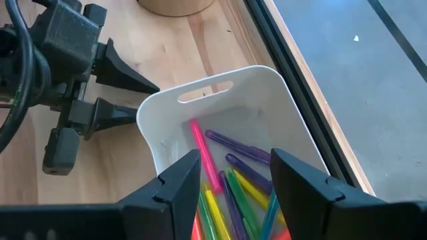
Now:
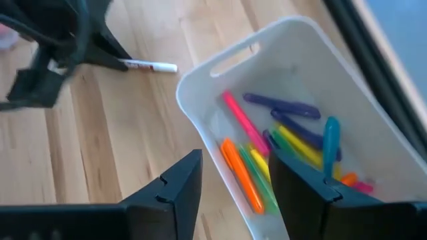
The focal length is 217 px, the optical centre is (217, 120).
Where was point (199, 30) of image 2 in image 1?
[156, 76]
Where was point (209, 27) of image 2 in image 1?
[166, 75]
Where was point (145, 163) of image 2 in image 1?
hidden
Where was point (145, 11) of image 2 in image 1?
hidden
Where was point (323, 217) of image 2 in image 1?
on the gripper
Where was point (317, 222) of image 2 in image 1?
on the gripper
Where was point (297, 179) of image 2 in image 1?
on the gripper
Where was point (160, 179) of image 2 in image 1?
on the gripper
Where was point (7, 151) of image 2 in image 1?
out of view
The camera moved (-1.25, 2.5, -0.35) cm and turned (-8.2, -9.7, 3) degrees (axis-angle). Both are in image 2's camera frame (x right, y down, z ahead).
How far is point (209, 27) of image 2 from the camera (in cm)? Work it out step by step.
In image 1: (166, 75)
Lens distortion: small
Without the rotation = (166, 75) rotated by (8.2, 9.7, -3) degrees = (199, 45)
Disparity in y = 45 − 27 = 18 px
Pixels from centre = 45 − 120 = -75 px
Depth = (focal length × move down − pixels from centre × move ahead) ÷ disparity = (217 × 2.5 − (-75) × (-0.35)) ÷ 18 = (542.5 − 26.25) ÷ 18 = 516.25 ÷ 18 = 28.7 cm
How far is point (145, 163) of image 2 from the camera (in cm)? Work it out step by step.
In image 1: hidden, so can't triangulate
Depth by eye ≈ 26.5 cm
